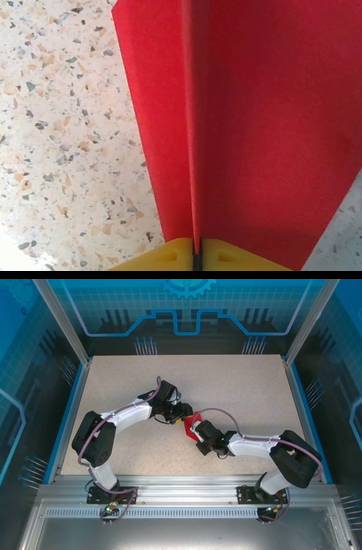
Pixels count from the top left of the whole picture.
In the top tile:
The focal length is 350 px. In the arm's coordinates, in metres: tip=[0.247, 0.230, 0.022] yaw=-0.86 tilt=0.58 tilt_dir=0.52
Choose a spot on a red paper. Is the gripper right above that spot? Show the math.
Red paper: at (299, 73)
Where the gripper would land: (192, 246)
Offset right in the picture ≈ 0.034 m
Offset up in the picture ≈ 0.055 m
Picture right, in the arm's axes = (cos(yaw), sin(yaw)) = (cos(-0.86), sin(-0.86)) = (0.652, -0.758)
Picture up, in the arm's axes = (-sin(yaw), cos(yaw)) = (0.758, 0.652)
Move = offset right × picture right + offset up × picture up = 0.034 × (0.652, -0.758) + 0.055 × (0.758, 0.652) = (0.064, 0.010) m
Goal = tip + move = (0.247, 0.230) + (0.064, 0.010) = (0.311, 0.240) m
Length of the move = √(0.064² + 0.010²) = 0.065 m
Lined up (within 0.02 m)? 0.065 ≥ 0.02, so no
